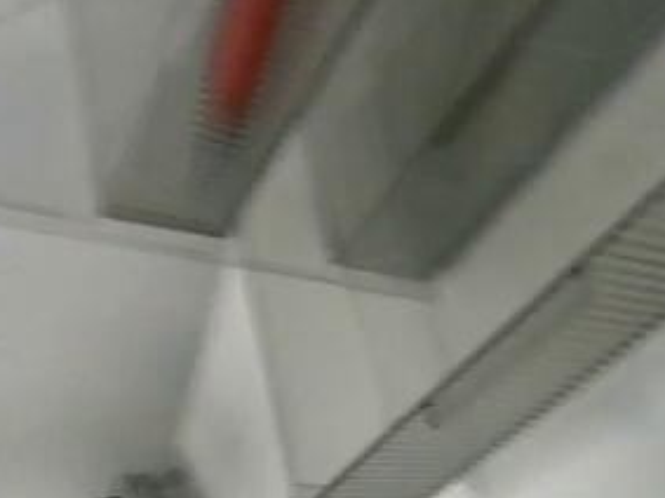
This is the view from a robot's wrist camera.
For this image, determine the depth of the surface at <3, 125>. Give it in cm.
70.5 cm

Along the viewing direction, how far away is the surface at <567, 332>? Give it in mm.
240 mm

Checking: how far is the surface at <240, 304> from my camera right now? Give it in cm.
64.7 cm

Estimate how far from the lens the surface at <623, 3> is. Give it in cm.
31.6 cm

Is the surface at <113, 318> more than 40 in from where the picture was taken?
no

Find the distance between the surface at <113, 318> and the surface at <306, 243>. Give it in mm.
426 mm

